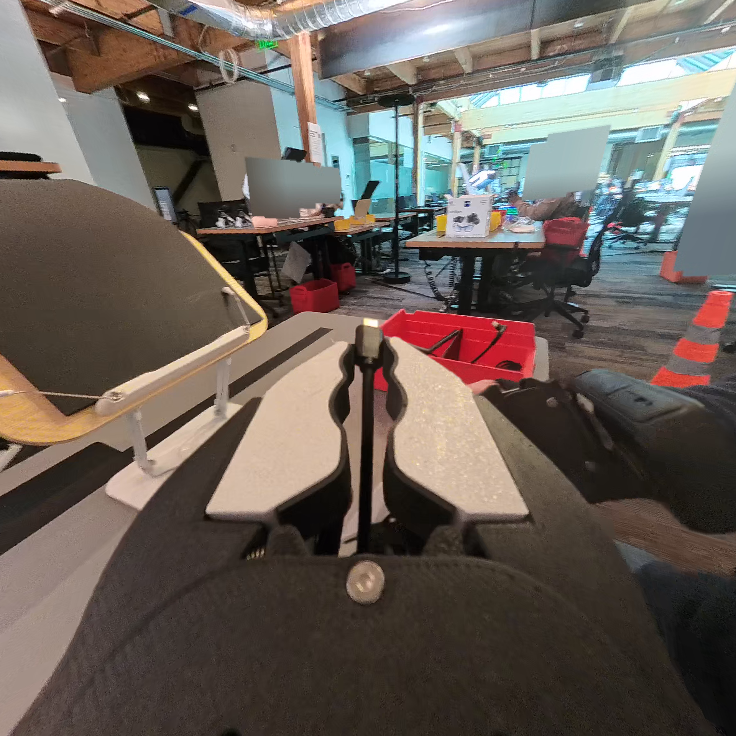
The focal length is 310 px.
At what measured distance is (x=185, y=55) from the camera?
14.229 feet

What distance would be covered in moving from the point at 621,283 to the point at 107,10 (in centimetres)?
681.0

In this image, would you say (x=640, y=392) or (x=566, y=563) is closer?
(x=566, y=563)

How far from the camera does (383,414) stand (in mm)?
552

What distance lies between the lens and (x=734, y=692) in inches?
7.80

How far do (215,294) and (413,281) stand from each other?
3.87m

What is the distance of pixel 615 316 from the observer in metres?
2.75

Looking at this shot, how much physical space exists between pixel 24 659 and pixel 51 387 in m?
0.24

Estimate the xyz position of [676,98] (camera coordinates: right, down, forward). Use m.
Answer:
(4.553, -3.982, 4.559)

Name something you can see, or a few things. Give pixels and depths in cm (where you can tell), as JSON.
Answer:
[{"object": "red bin", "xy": [478, 334], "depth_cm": 66.6}, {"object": "black usb-c cable", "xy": [366, 438]}, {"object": "grey table", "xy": [286, 330], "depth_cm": 93.6}]

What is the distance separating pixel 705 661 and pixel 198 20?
5.04m

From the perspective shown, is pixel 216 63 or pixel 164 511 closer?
pixel 164 511

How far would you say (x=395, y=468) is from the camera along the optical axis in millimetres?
72

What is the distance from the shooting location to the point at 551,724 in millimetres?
37

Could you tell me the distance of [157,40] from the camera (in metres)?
3.79

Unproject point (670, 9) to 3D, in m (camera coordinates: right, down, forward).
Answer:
(3.972, -4.708, 4.058)

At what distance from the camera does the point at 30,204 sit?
410 mm
